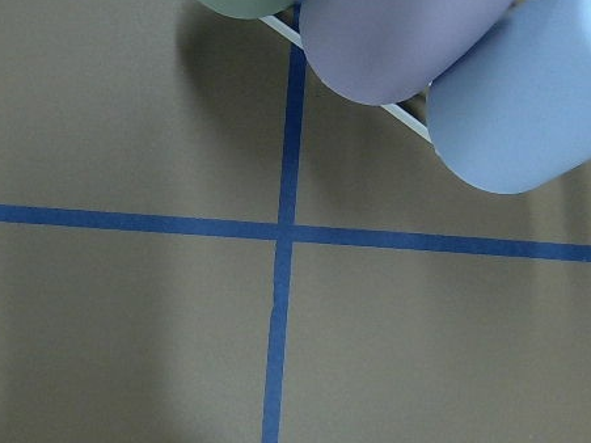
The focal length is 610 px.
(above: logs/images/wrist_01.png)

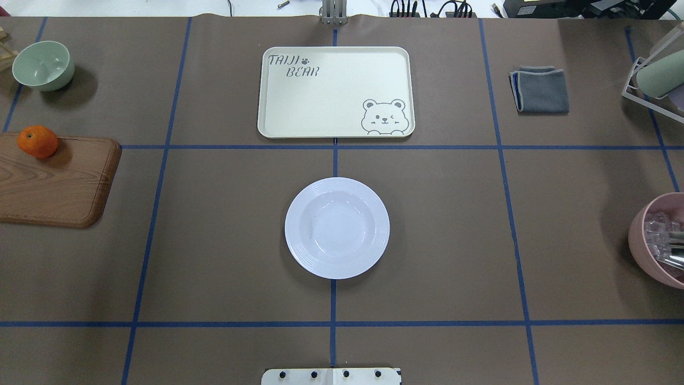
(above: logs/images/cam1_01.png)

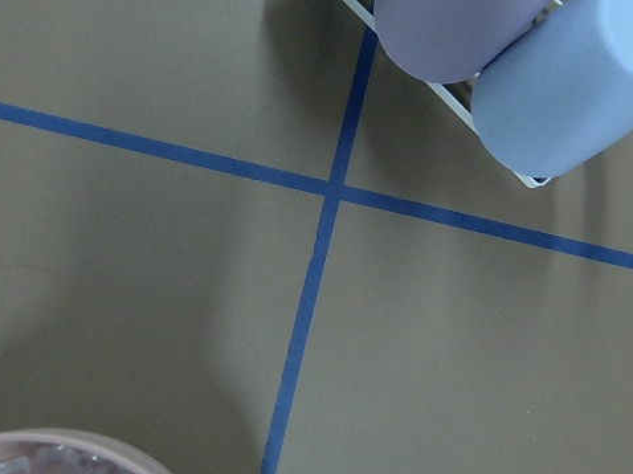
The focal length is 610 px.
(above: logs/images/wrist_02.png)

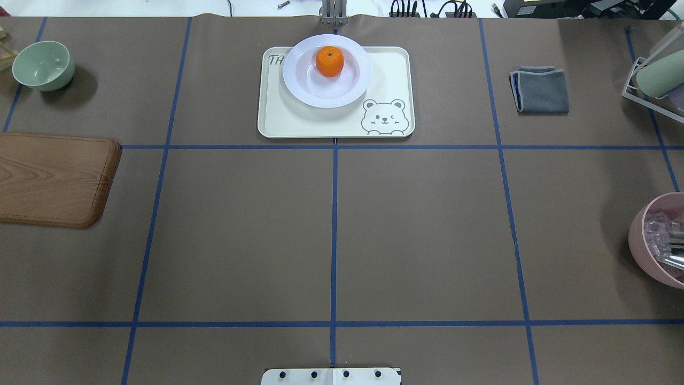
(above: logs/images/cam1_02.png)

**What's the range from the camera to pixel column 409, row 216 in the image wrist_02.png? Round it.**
The camera is 40 centimetres from pixel column 409, row 216 in the image wrist_02.png.

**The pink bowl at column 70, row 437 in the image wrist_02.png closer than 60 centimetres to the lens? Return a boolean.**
True

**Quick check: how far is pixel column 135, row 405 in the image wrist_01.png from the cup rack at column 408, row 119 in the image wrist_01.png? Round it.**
Somewhere around 23 centimetres.

